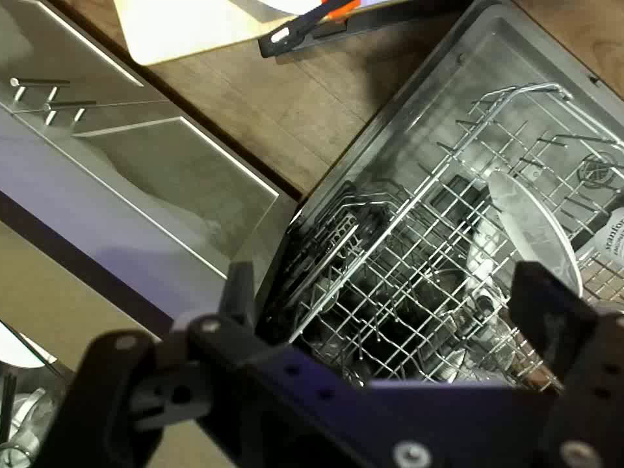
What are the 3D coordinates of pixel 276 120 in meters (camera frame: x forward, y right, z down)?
(1.321, -0.099, -0.315)

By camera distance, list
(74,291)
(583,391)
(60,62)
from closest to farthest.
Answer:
(583,391) → (74,291) → (60,62)

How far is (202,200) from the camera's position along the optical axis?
2.871 feet

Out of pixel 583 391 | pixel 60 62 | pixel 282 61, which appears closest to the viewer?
pixel 583 391

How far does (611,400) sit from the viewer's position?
8.6 cm

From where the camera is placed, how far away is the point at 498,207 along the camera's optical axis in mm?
725

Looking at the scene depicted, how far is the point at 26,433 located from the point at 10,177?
0.36 m

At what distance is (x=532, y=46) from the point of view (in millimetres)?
983

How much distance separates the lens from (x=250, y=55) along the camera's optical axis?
4.170ft

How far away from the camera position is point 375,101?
1.28 metres

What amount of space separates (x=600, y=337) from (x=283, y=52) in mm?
1208

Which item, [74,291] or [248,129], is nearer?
[74,291]

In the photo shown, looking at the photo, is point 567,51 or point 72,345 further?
point 567,51

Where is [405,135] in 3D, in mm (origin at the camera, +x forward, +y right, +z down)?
(1117, 216, -229)

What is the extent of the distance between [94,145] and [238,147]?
607 millimetres

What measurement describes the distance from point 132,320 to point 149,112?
2.390 ft

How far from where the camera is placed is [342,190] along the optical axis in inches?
44.34

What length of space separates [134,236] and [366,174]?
65.7cm

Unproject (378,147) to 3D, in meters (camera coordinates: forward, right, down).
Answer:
(1.120, 0.155, -0.203)

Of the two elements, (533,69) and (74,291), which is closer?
(74,291)

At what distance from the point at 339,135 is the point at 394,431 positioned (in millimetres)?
1287

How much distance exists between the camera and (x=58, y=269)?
49.1cm

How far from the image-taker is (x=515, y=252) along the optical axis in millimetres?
765
